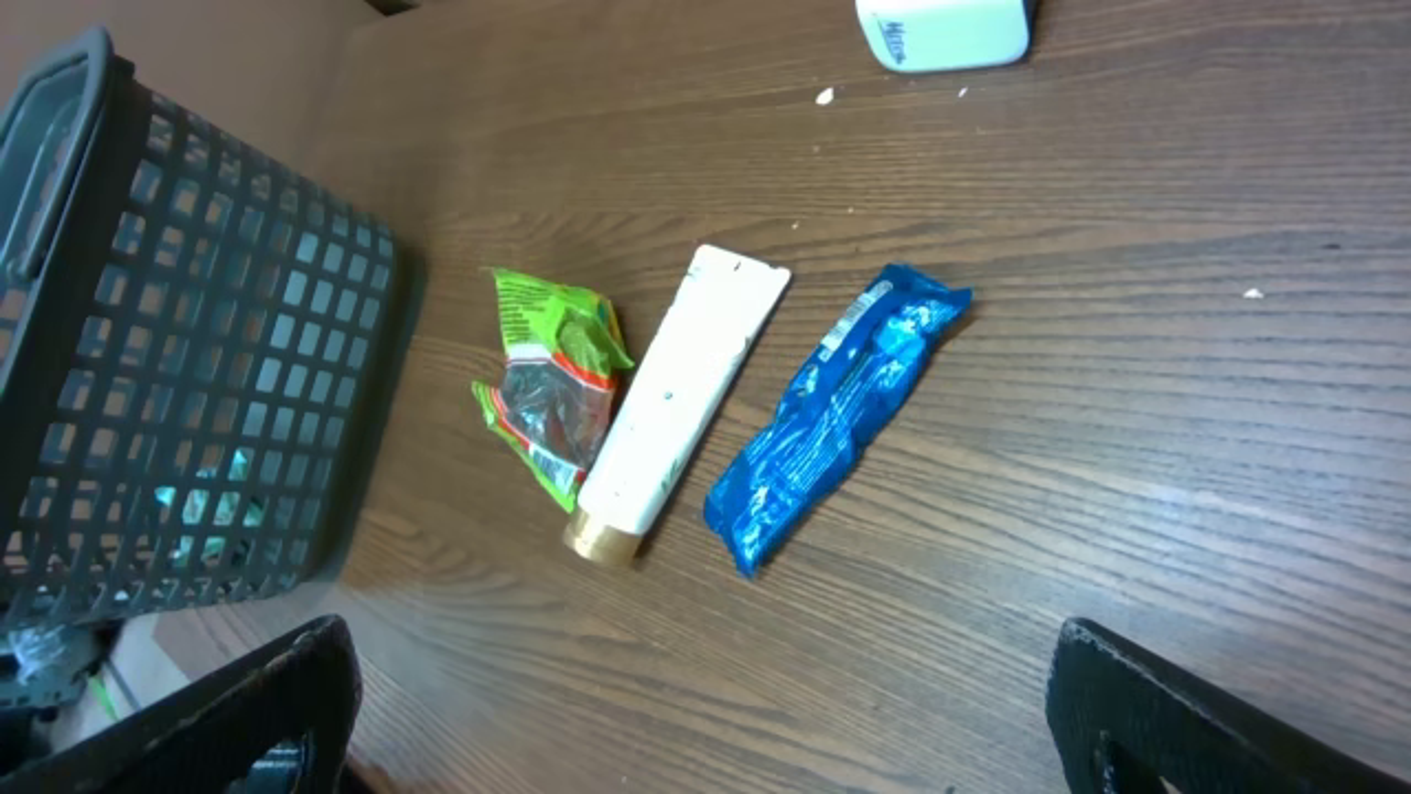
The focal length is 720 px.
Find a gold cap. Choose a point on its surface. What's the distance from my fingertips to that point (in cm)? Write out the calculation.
Where the fingertips would meet: pixel (697, 656), depth ≈ 9.5 cm
Gold cap: pixel (600, 541), depth ≈ 44.0 cm
Forward = object depth − fingertip depth = 44.0 − 9.5 = 34.5 cm
Right of the fingertips ≈ -6.0 cm
Down from the fingertips ≈ 5.6 cm
Straight-line distance = √(forward² + right² + down²) = √(34.5² + (-6.0)² + 5.6²) = 35.5 cm
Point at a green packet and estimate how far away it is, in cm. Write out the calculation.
Location: (545, 409)
Edge pixels: (527, 462), (569, 286)
Span in pixels = √((569 − 527)² + (462 − 286)²) = 181 px
True span ≈ 12.7 cm
Distance from the camera = focal length × true span / span in pixels = 720 × 12.7 / 181 = 50.5 cm
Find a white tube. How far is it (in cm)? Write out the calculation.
Location: (733, 285)
Edge pixels: (595, 559), (745, 259)
Span in pixels = √((745 − 595)² + (559 − 259)²) = 335 px
True span ≈ 21.1 cm
Distance from the camera = focal length × true span / span in pixels = 720 × 21.1 / 335 = 45.3 cm
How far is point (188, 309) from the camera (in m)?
0.52
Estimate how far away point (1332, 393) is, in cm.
28.8
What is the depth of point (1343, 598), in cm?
27.2
